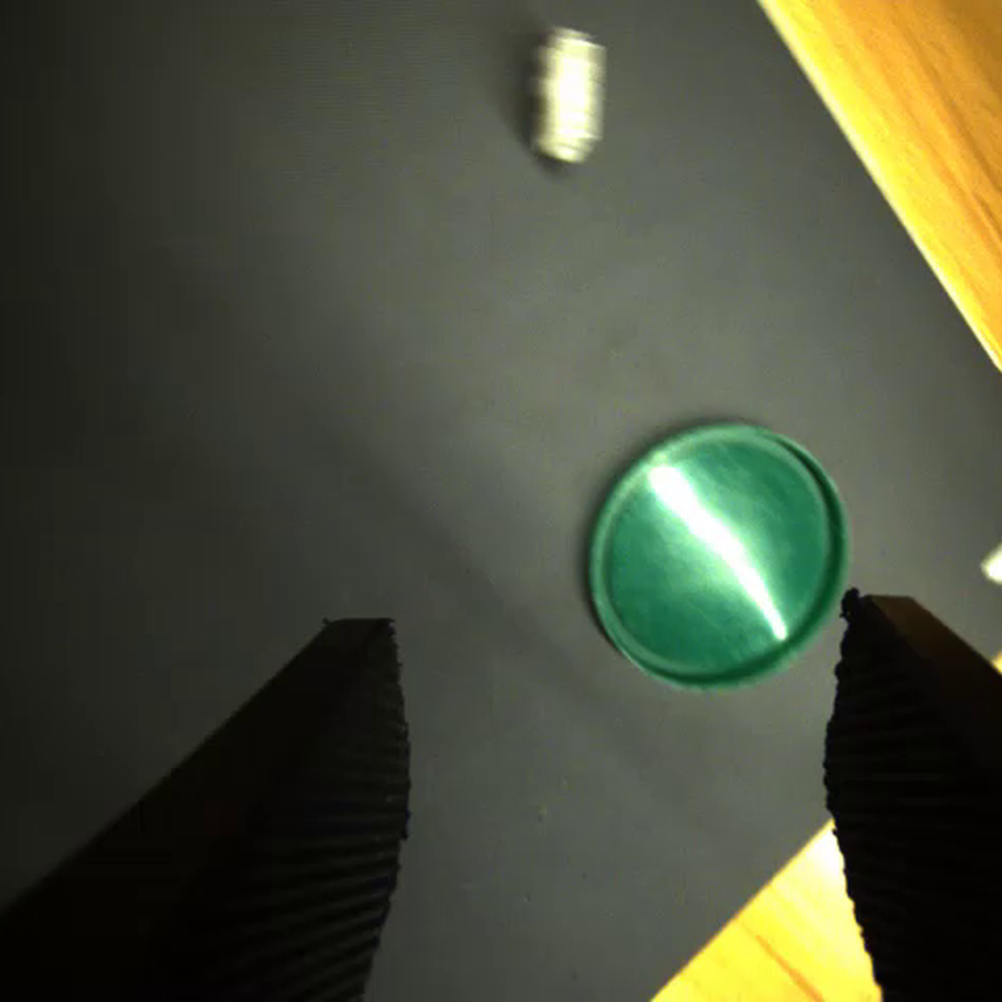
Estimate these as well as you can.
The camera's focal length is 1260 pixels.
(1) Measured side to side, is the lid at (714,552) larger than 10 cm? Yes or no?
Solution: No
(2) between the lid at (714,552) and the terminal at (566,94) which is further from camera
Solution: The lid
